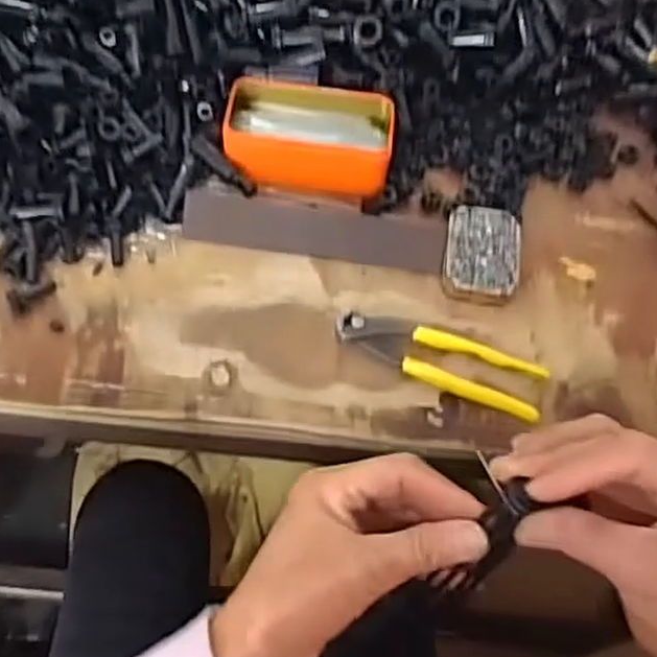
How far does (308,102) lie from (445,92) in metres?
0.13

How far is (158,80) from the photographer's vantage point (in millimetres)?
696

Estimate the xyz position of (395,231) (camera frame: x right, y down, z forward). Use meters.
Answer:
(0.058, -0.083, 0.683)

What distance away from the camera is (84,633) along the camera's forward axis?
0.56 meters

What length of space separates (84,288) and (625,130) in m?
0.52

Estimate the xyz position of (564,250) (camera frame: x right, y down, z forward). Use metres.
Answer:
(0.203, -0.066, 0.673)

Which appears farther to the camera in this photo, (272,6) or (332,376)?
(272,6)

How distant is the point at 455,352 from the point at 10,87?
429 millimetres

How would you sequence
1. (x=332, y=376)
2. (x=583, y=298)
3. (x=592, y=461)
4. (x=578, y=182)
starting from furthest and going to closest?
(x=578, y=182) > (x=583, y=298) > (x=332, y=376) > (x=592, y=461)

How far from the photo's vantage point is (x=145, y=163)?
66.1 centimetres

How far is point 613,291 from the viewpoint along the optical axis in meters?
0.65

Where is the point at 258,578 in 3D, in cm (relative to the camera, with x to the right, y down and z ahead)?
(-3.2, 11.3, 33.4)

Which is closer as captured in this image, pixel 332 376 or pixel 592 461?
pixel 592 461

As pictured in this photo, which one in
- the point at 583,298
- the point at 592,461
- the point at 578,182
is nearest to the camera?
the point at 592,461

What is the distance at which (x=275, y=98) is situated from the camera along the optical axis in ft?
2.28

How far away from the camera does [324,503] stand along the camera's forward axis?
0.35 metres

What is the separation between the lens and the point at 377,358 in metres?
0.59

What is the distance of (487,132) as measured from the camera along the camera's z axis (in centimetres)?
71.7

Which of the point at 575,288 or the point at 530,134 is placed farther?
the point at 530,134

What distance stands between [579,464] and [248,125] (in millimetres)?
485

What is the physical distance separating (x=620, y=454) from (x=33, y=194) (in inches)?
19.96

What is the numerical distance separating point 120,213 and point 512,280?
32.3 cm

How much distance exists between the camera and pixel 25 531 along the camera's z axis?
124.3 cm
